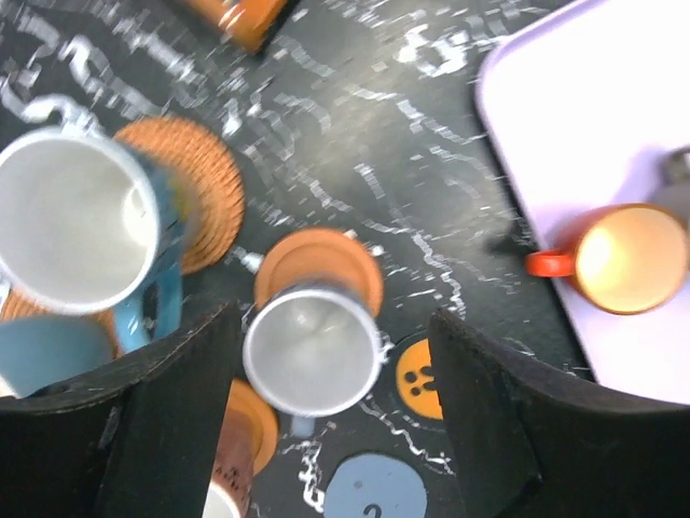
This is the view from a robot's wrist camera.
Estimate where the pale blue-grey cup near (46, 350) is relative to the camera in 3D, returning x, y, z in centimetres with axes x right, y down, z forward.
Answer: (-16.6, 5.0, 23.9)
